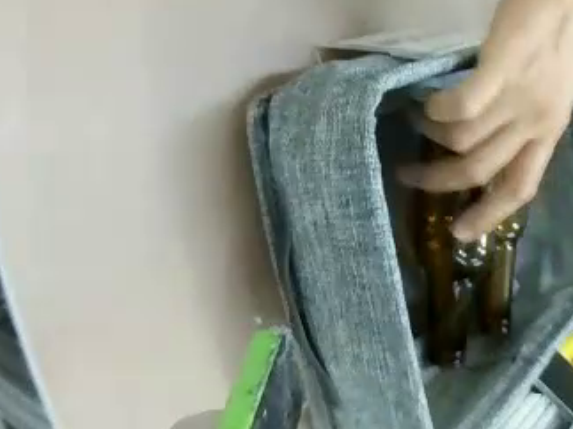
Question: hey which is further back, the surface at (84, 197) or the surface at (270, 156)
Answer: the surface at (270, 156)

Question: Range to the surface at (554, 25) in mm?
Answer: 311 mm

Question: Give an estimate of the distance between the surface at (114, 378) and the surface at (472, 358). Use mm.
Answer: 270 mm

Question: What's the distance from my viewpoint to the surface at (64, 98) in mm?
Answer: 275 mm

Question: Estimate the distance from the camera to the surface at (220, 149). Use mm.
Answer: 336 mm

